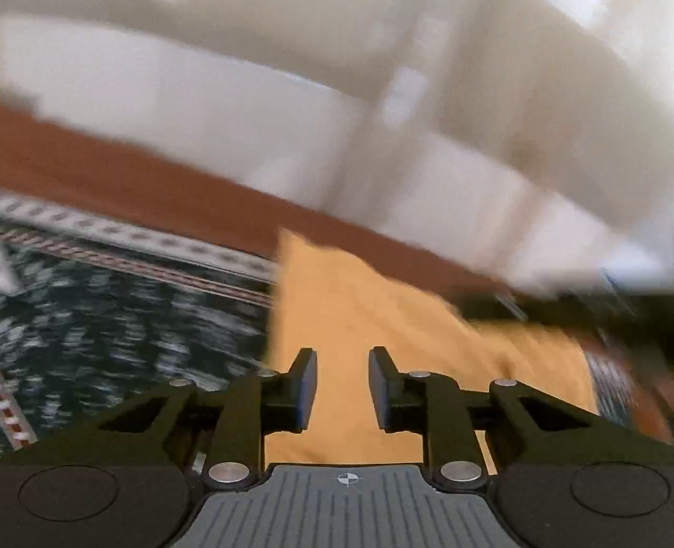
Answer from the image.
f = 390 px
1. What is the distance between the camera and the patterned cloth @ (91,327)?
roughly 18.1 centimeters
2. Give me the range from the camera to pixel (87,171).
roughly 25.8 centimeters
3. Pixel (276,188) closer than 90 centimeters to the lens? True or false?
true
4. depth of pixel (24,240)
roughly 19.2 centimeters
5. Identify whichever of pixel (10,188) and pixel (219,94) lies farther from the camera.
pixel (219,94)
